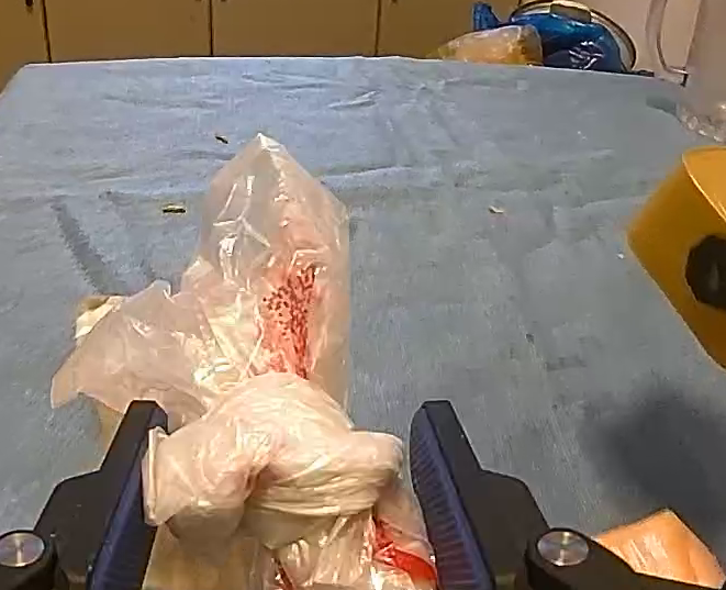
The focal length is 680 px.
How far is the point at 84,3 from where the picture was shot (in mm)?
1255

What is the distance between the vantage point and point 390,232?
0.346 meters

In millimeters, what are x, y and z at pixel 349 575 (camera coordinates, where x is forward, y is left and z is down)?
(96, 1, 42)

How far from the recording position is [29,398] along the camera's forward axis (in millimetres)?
230

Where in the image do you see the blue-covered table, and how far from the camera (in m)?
[516,195], 0.389 m

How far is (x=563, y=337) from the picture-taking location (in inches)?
11.53

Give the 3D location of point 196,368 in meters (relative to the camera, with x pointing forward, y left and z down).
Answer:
(0.114, 0.029, 0.013)

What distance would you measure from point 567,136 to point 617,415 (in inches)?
10.48

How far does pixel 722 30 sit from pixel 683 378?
1.158 feet

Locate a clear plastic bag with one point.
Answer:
(276, 325)

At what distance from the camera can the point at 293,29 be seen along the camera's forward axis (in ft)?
4.538

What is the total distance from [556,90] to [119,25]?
110.6 centimetres

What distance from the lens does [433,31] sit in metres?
1.440

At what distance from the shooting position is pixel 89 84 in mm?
465

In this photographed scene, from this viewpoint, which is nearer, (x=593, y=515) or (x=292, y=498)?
(x=292, y=498)

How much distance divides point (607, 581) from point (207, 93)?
45.4cm

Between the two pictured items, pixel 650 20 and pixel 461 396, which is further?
pixel 650 20

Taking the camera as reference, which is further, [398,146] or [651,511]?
[398,146]

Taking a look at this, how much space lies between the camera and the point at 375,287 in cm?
30.7
